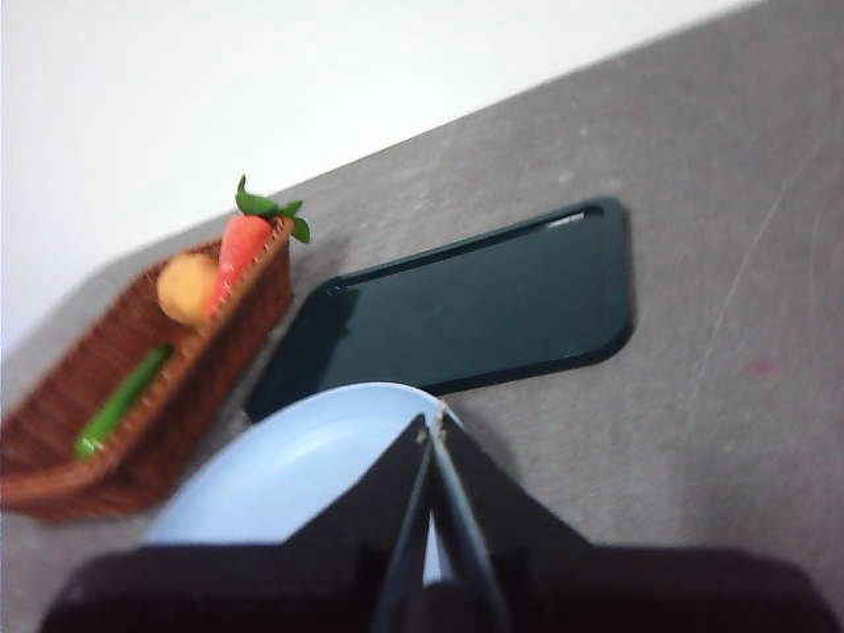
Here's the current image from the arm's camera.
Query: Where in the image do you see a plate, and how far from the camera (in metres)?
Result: <284, 480>, 0.35 m
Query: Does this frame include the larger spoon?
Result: no
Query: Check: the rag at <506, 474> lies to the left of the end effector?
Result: I don't see a rag.
